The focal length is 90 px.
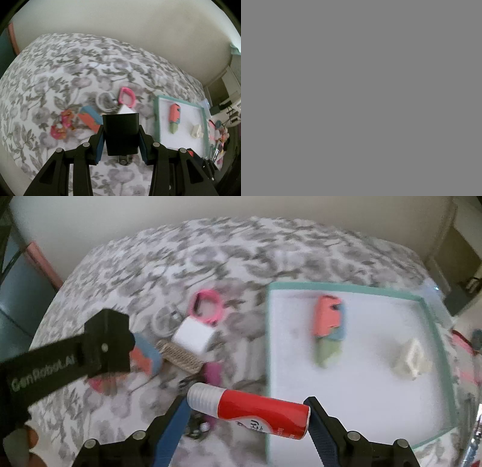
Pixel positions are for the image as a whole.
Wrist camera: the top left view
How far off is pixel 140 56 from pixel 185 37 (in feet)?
0.978

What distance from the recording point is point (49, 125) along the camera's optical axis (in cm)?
18.9

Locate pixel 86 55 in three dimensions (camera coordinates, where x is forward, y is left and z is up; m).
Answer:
(0.318, 0.135, 0.193)

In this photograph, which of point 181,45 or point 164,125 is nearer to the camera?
point 164,125

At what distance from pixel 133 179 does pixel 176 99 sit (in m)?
0.280

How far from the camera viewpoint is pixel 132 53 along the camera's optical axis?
37.4cm

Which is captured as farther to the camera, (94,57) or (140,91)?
(94,57)

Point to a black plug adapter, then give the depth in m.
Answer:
(121, 133), 0.099 m

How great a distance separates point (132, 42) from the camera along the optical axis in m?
0.428

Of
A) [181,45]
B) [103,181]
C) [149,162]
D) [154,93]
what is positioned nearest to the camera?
[149,162]

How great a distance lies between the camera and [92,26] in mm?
376

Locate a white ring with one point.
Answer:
(105, 101)

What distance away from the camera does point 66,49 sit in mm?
319

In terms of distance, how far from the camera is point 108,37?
1.401ft

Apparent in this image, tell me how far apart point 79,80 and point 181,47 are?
53.7 centimetres

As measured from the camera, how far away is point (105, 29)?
0.385m

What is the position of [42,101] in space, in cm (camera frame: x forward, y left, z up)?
(20.9, 23.5, 0.7)

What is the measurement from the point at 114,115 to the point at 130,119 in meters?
0.017

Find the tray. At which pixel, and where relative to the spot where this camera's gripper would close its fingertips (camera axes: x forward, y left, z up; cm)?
(185, 116), offset (15.9, -25.4, -1.7)

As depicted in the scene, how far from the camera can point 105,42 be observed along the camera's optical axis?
37.9 cm
